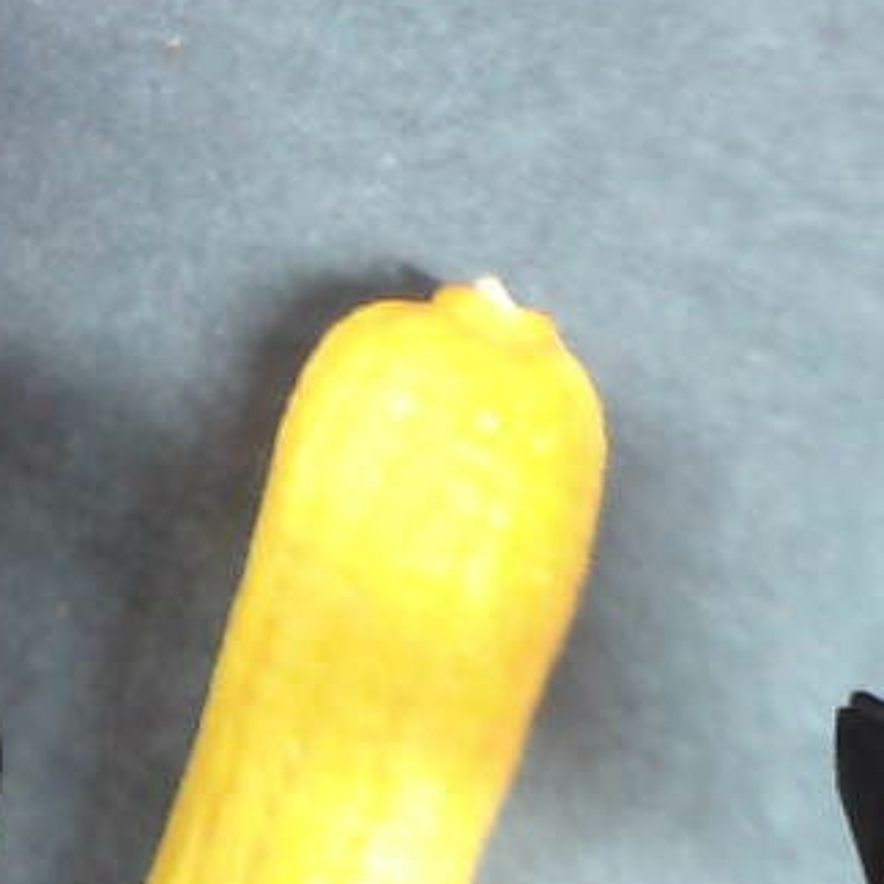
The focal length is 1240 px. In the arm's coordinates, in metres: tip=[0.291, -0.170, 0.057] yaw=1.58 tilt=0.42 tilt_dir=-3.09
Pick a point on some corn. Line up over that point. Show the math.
Corn: at (362, 737)
Spot straight below the gripper: (424, 730)
Offset right in the picture ≈ -0.007 m
Offset up in the picture ≈ 0.000 m
Picture right, in the arm's axes = (cos(yaw), sin(yaw)) = (cos(1.58), sin(1.58)) = (-0.009, 1.000)
Picture up, in the arm's axes = (-sin(yaw), cos(yaw)) = (-1.000, -0.009)
Move = offset right × picture right + offset up × picture up = -0.007 × (-0.009, 1.000) + 0.000 × (-1.000, -0.009) = (0.000, -0.007) m
New position = tip + move = (0.291, -0.170) + (0.000, -0.007) = (0.291, -0.177) m
Length of the move = √(0.000² + (-0.007)²) = 0.007 m
Lined up before moving (within 0.02 m)? 0.007 < 0.02, so yes
